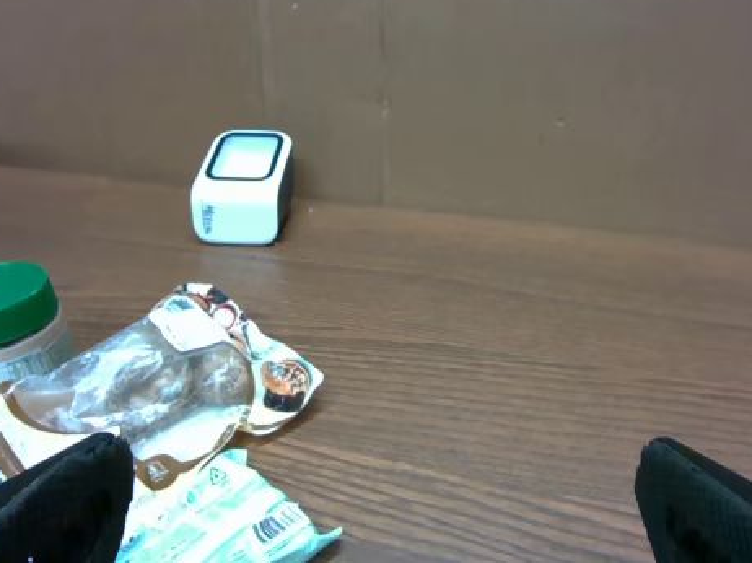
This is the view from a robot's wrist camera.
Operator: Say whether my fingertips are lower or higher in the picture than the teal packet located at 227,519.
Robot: Higher.
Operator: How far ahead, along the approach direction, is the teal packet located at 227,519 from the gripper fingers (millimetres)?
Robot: Roughly 101 millimetres.
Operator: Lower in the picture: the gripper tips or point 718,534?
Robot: Point 718,534.
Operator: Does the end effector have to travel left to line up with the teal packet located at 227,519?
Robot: Yes.
